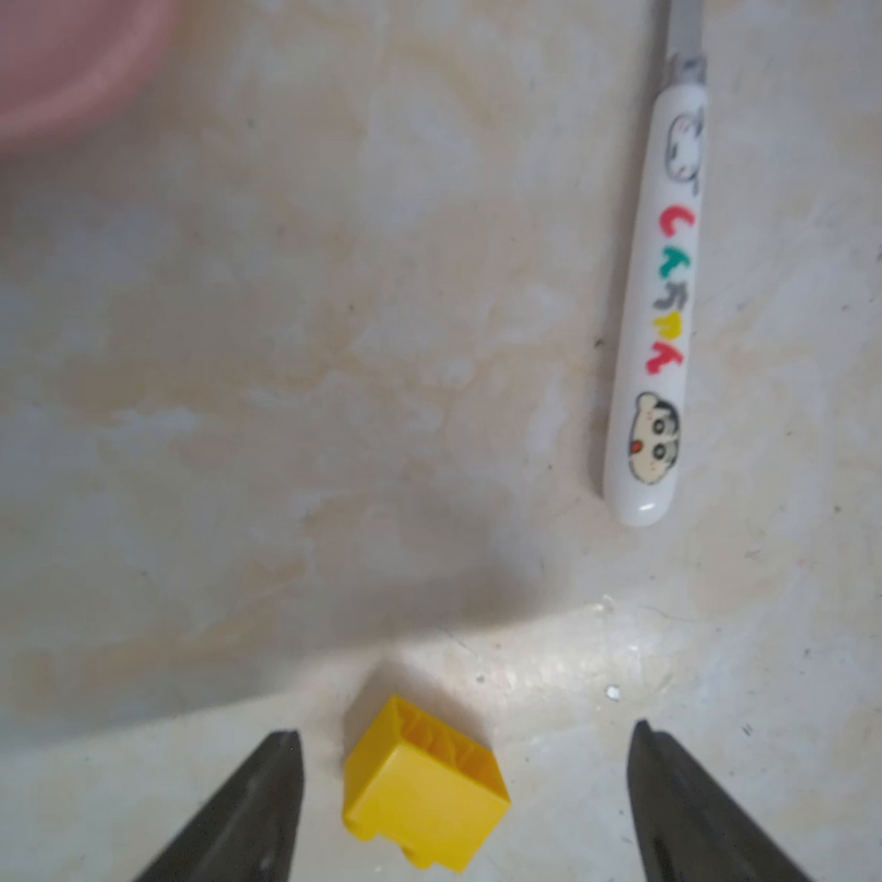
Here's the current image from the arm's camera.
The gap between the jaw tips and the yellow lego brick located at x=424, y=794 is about 1.7 centimetres.
